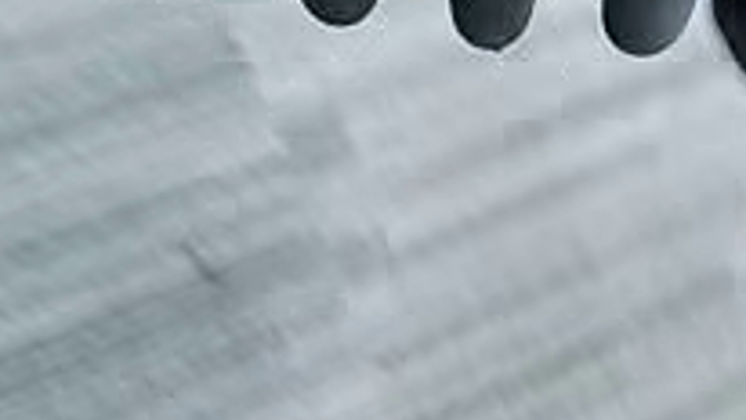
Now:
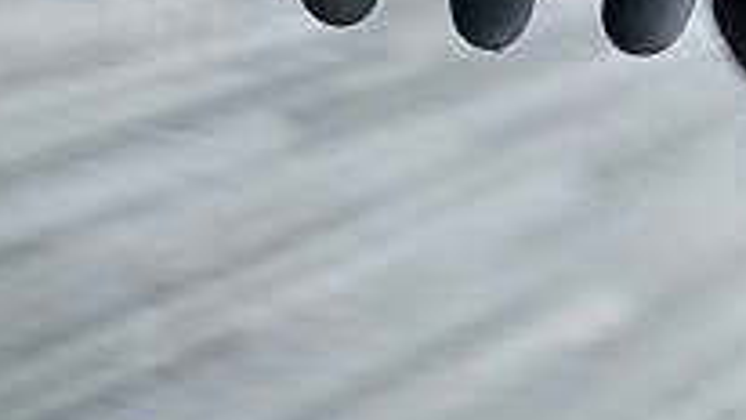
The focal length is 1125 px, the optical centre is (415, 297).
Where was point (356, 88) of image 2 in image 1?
out of view
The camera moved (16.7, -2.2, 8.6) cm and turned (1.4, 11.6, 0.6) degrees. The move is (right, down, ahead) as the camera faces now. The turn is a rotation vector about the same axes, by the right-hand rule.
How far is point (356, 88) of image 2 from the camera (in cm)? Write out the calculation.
In image 1: out of view, so can't triangulate
Depth by eye ≈ 77.9 cm
